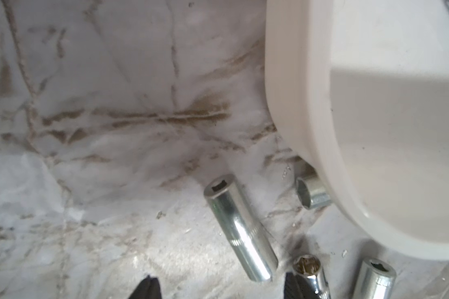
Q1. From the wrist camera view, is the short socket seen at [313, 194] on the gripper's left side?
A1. no

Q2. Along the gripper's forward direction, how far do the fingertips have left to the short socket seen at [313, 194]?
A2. 1.5 in

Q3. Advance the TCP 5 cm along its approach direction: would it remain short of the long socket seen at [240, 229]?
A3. no

